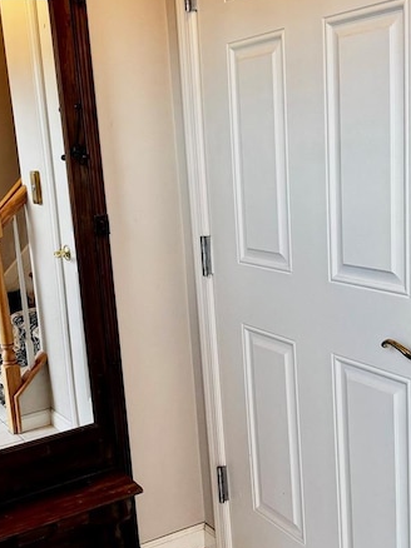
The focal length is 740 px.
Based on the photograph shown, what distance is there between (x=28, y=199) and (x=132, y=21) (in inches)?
23.6

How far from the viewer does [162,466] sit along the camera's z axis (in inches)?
93.3

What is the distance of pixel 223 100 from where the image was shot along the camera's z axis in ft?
6.63

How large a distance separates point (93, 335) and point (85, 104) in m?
0.67

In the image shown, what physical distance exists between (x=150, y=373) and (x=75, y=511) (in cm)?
48

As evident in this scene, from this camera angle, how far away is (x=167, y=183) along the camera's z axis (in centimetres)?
226

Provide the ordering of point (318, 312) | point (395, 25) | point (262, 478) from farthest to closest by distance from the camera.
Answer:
point (262, 478) → point (318, 312) → point (395, 25)

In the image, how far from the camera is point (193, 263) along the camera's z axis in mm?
2267

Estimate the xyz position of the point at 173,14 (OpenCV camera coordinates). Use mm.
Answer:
(-95, -750, 2153)

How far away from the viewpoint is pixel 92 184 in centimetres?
211

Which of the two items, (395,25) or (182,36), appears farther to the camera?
(182,36)

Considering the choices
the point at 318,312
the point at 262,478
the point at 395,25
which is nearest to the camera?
the point at 395,25

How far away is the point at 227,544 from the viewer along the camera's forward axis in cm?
235

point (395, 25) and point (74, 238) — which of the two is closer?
point (395, 25)

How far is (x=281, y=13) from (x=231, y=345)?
3.03ft

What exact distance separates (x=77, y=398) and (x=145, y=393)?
0.78 ft

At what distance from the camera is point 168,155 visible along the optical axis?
7.37 ft

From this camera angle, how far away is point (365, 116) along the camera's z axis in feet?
5.21

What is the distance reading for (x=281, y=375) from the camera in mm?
1989

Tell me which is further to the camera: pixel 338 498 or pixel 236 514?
pixel 236 514

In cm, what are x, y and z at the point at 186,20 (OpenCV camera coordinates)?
(-6, -71, 209)

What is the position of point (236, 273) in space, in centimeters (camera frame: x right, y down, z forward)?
(8, 0, 210)

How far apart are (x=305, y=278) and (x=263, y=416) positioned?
47cm
